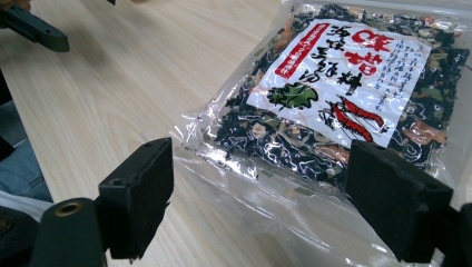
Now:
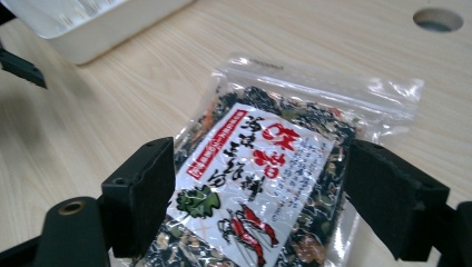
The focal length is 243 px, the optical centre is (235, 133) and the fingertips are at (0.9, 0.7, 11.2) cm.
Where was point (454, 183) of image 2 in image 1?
out of view
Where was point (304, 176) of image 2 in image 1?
[405, 71]
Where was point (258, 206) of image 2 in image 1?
[359, 98]
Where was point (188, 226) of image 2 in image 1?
[286, 116]
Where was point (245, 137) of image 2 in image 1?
[333, 42]
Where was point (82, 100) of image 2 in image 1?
[145, 29]
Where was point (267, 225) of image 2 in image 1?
[372, 114]
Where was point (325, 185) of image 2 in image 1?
[431, 79]
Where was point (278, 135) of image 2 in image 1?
[370, 39]
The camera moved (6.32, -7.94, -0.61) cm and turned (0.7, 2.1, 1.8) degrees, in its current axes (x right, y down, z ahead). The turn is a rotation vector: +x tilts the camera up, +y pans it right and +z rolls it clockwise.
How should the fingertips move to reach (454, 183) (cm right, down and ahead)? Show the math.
Match in image 1: out of view, so can't triangulate
Estimated depth: about 18.0 cm
Right of the camera: about 16.4 cm
Down from the camera: about 3.8 cm
Offset = (right, down, depth) - fingertips = (16.4, 3.8, 18.0) - (0.9, 0.7, 11.2) = (15.5, 3.1, 6.8) cm
Between the fingers? no
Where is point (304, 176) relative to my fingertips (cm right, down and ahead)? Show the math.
Match in image 1: (405, 71)
Lens distortion: small
Without the rotation = (405, 71) rotated by (-0.7, -2.1, -1.8) degrees = (390, 71)
Shift in y = 71 - 176 = -105 px
Pixels from centre = 71 - 133 = -62 px
Depth = (focal length * move down - pixels from centre * move ahead) / shift = (243 * (-7.94) - (-62) * (-0.61)) / (-105) = (-1929.42 - 37.82) / (-105) = -1967.24 / (-105) = 18.7 cm
Right of the camera = (x - centre x) * depth / focal length = (304 - 235) * 18.7 / 243 = 5.3 cm
Down from the camera = (y - centre y) * depth / focal length = (176 - 133) * 18.7 / 243 = 3.3 cm
Offset = (right, down, depth) - fingertips = (5.3, 3.3, 18.7) - (0.9, 0.7, 11.2) = (4.4, 2.6, 7.5) cm
Between the fingers? no
